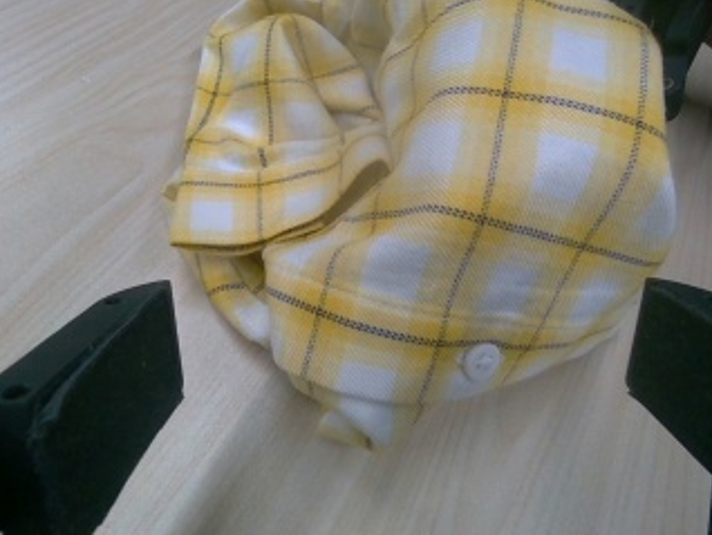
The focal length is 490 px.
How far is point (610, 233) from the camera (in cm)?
11.1
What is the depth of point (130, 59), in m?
0.21
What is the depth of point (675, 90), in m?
0.18
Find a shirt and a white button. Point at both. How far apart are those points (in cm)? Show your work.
Shirt: pixel (464, 189), depth ≈ 10.2 cm
White button: pixel (484, 361), depth ≈ 11.9 cm
Gap across the image ≈ 4.1 cm
Depth gap = 11.9 − 10.2 = 1.7 cm
Total distance = √(gap across the image² + depth gap²) = √(4.1² + 1.7²) = 4.4 cm
